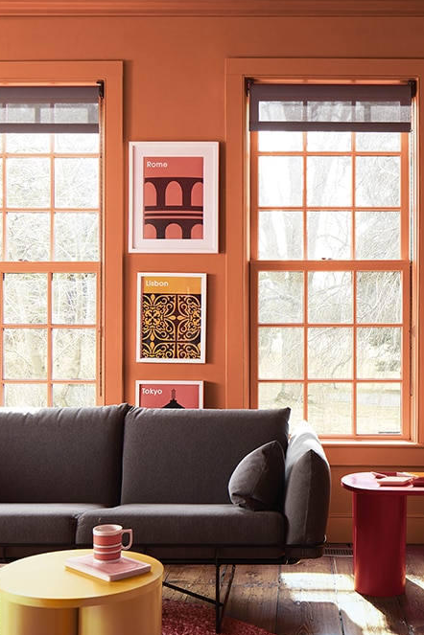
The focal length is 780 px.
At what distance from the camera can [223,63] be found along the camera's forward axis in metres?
4.99

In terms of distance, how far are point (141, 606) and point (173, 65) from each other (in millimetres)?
3508

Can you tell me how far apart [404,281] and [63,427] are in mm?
2352

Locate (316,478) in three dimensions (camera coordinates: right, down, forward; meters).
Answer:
(0.46, 0.72, 3.48)

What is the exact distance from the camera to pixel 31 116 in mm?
5062

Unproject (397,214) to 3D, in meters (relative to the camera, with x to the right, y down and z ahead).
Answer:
(1.22, -0.68, 5.08)

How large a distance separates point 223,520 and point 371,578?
3.15 ft

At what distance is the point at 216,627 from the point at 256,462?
2.47 feet

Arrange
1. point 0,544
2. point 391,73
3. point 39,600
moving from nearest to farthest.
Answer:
1. point 39,600
2. point 0,544
3. point 391,73

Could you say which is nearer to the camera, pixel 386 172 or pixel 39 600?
pixel 39 600

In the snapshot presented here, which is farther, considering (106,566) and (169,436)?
(169,436)

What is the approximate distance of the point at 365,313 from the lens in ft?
16.7

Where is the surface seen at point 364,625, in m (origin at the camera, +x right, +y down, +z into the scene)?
(0.69, 1.40, 3.55)

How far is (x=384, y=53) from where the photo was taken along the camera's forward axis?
16.3ft

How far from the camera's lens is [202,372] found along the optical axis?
16.4 ft

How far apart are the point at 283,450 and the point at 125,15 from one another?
2.96 metres

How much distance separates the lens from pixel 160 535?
3.57 meters

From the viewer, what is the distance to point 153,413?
432 cm

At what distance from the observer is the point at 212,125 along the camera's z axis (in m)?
4.99

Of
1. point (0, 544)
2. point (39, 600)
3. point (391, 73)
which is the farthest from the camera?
point (391, 73)

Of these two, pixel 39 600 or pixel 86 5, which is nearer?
pixel 39 600

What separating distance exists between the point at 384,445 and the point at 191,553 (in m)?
1.81

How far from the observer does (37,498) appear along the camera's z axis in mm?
4224
